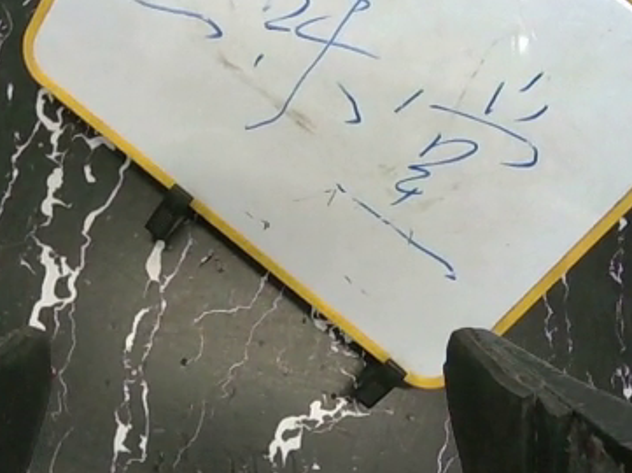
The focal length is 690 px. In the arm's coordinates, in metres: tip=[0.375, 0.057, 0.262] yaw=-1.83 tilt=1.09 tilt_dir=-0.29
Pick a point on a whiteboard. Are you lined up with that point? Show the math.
Whiteboard: pixel (396, 84)
Spot straight below the gripper: (233, 384)
Error right in the image ≈ 0.075 m
Error up in the image ≈ 0.137 m
Image right, in the arm's axes = (cos(yaw), sin(yaw)) = (cos(-1.83), sin(-1.83)) = (-0.256, -0.967)
Image up, in the arm's axes = (-sin(yaw), cos(yaw)) = (0.967, -0.256)
Move = error right * image right + error up * image up = 0.075 * (-0.256, -0.967) + 0.137 * (0.967, -0.256) = (0.113, -0.108) m
Target = tip + move = (0.375, 0.057) + (0.113, -0.108) = (0.488, -0.051) m
Length of the move = sqrt(0.113^2 + (-0.108)^2) = 0.156 m
Lined up (within 0.02 m)? 0.156 >= 0.02, so no
